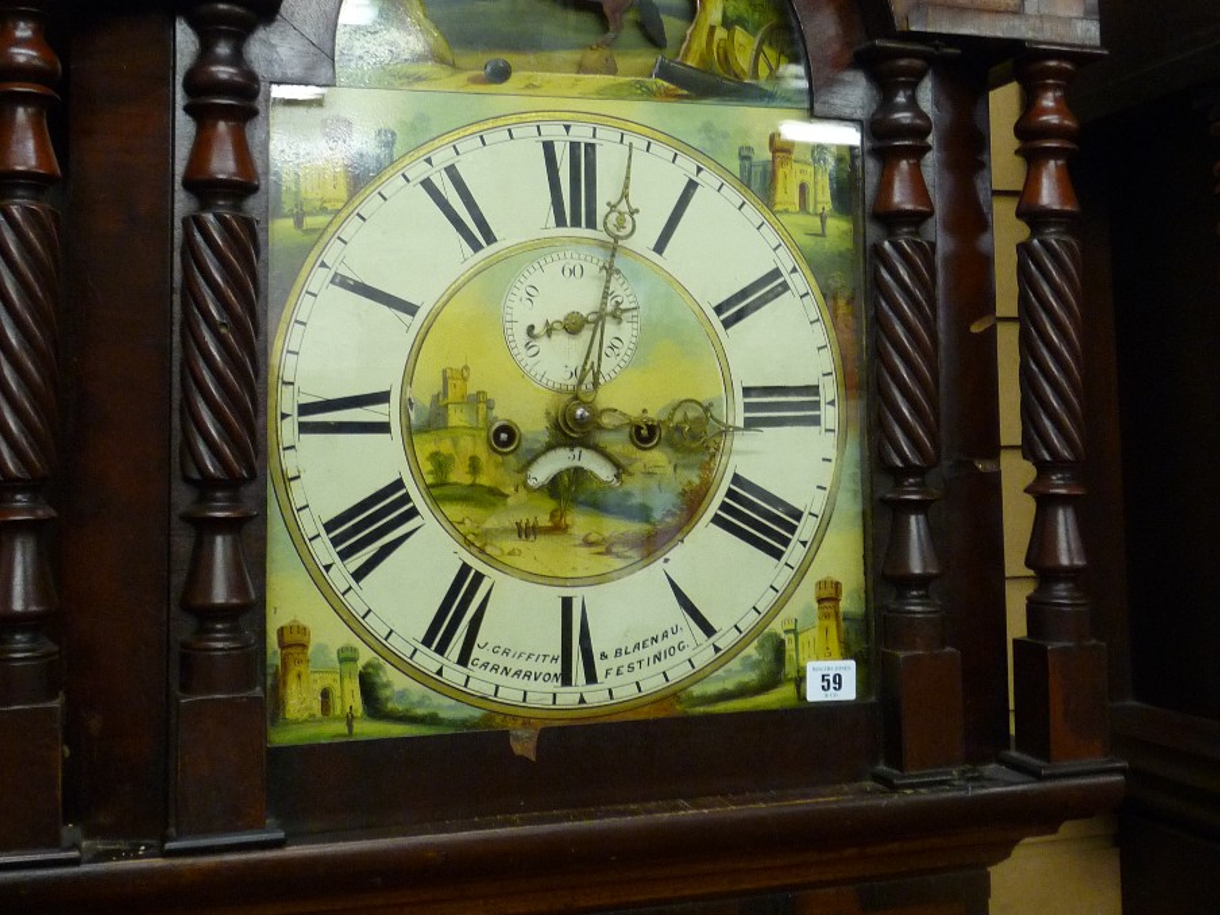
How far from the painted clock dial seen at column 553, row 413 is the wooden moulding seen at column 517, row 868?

9.8 inches

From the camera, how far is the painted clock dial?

43.5 inches

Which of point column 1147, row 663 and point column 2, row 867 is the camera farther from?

point column 1147, row 663

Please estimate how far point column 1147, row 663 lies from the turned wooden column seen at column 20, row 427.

33.0 inches

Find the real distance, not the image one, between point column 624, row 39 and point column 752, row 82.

3.2 inches

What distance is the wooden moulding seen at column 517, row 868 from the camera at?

41.6 inches

